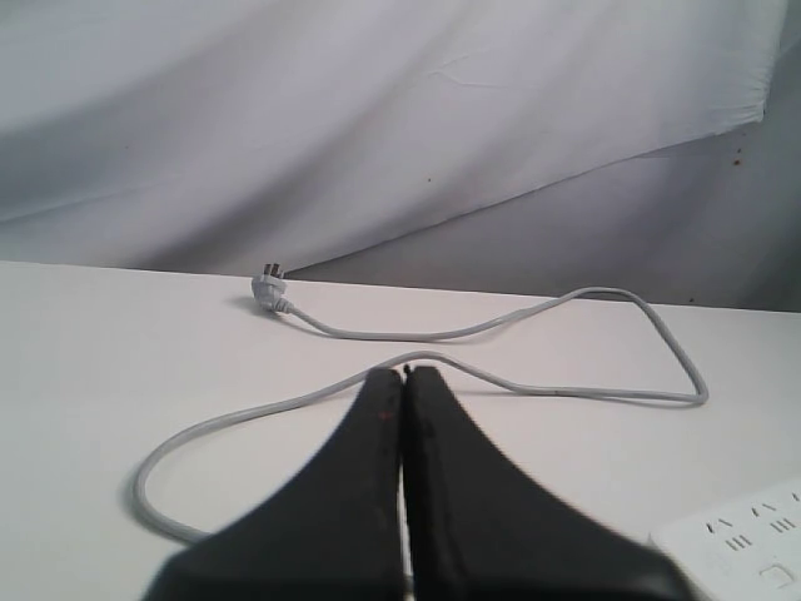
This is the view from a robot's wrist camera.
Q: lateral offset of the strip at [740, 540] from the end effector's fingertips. 20 centimetres right, roughly.
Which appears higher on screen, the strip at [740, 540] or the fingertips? In the image, the fingertips appear higher than the strip at [740, 540].
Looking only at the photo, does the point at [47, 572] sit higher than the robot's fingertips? No.
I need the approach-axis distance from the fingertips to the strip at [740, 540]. About 19 centimetres.
